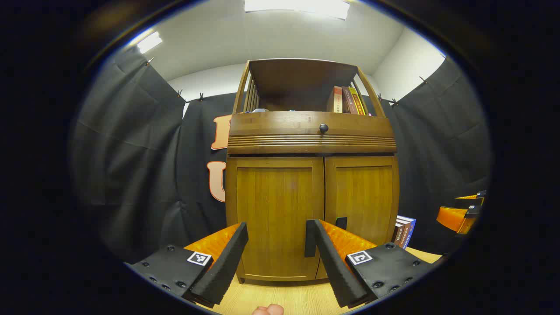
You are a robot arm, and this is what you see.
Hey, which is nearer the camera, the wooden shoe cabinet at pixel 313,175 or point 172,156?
the wooden shoe cabinet at pixel 313,175
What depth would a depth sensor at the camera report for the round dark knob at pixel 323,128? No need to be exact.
38 centimetres
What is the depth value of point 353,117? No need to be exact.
40 centimetres
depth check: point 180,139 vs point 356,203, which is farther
point 180,139
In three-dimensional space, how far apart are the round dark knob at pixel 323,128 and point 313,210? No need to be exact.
26 centimetres
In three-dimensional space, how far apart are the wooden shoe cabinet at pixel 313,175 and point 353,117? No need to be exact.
26 centimetres
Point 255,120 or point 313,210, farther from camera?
point 255,120
